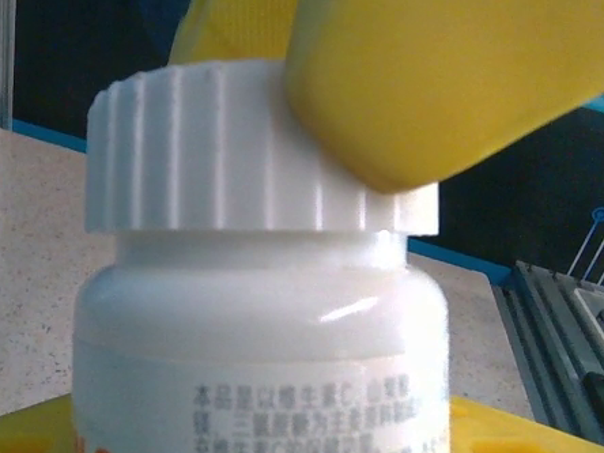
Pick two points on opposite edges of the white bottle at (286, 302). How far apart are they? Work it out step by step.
Real span ≈ 4.2 cm
Edge pixels: (78, 302), (444, 302)
Span in the image = 444 - 78 = 366 px
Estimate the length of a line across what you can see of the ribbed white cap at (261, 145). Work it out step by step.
Real span ≈ 1.7 cm
Edge pixels: (261, 228), (263, 61)
Span in the image = sqrt((263 - 261)^2 + (228 - 61)^2) = 167 px
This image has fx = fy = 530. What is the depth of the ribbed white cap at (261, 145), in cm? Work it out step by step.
Depth = focal length * real span / span in the image = 530 * 1.7 / 167 = 5.4 cm
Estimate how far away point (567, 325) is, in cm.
53.4
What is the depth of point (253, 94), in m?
0.053
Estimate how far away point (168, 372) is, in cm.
5.1
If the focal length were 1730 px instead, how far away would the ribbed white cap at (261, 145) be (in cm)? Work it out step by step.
Depth = focal length * real span / span in the image = 1730 * 1.7 / 167 = 17.6 cm
